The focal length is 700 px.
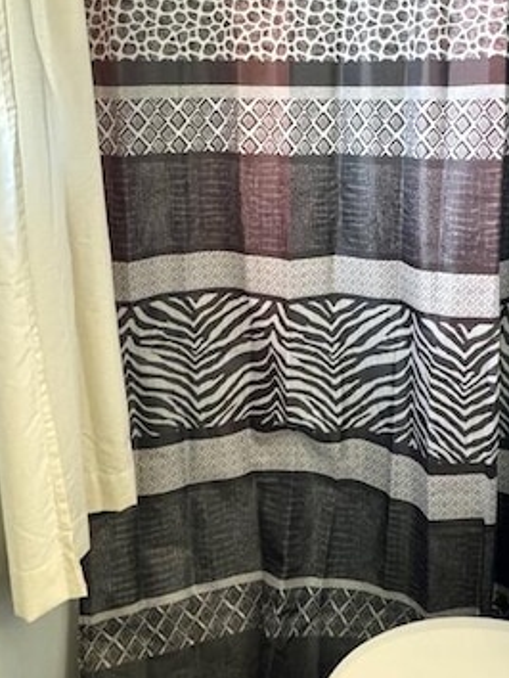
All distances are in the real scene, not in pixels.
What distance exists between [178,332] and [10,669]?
605 millimetres

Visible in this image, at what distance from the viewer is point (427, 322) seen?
1308 mm

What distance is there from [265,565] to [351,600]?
0.19m

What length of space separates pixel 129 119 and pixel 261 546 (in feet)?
2.95

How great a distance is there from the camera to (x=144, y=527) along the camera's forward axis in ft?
5.07

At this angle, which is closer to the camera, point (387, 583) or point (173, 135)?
point (173, 135)

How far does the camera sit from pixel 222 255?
139 cm

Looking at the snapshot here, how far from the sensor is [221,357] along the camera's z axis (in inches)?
57.1

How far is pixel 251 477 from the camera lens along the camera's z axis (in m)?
1.54

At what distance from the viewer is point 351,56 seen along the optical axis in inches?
47.8

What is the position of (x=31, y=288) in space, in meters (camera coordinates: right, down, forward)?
(-0.31, -0.09, 1.07)

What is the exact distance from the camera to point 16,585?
120 cm

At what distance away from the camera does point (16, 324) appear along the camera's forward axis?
3.51ft

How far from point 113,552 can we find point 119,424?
33 centimetres

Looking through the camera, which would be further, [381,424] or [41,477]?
[381,424]

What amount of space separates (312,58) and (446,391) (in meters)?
0.67

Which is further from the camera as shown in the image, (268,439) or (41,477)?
(268,439)

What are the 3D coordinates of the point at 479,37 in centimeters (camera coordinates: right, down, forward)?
(39, -52, 111)

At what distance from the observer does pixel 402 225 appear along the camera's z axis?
131 cm

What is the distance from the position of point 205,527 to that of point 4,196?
32.4 inches

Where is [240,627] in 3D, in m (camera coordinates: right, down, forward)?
(-0.01, 0.55, 1.61)
